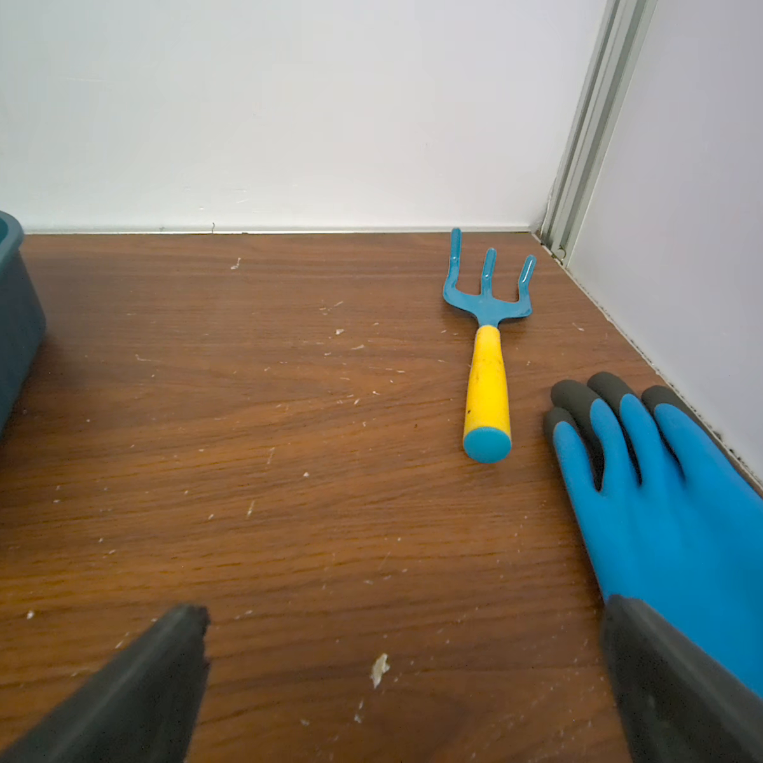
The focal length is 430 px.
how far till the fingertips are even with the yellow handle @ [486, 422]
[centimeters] about 13.7 centimeters
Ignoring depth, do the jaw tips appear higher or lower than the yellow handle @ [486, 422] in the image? lower
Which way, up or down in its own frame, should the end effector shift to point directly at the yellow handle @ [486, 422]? down
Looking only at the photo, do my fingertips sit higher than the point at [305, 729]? yes
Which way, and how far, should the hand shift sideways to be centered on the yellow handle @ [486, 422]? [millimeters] right 46 millimeters
